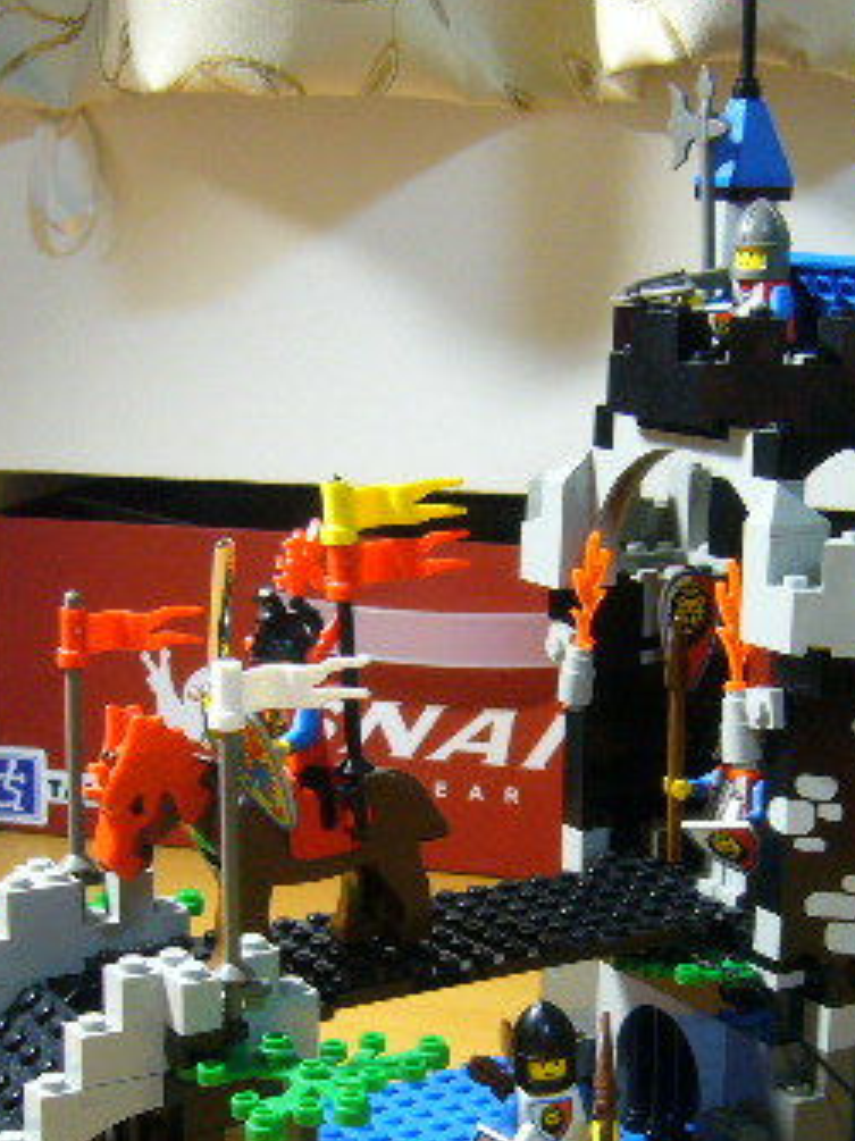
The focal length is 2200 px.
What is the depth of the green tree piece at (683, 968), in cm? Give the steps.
Endpoints: (620, 970), (762, 970)
Physical size ≈ 3.1 cm
Apparent size = 762 − 620 = 142 px
Distance = focal length × physical size ÷ apparent size = 2200 × 3.1 ÷ 142 = 48.0 cm
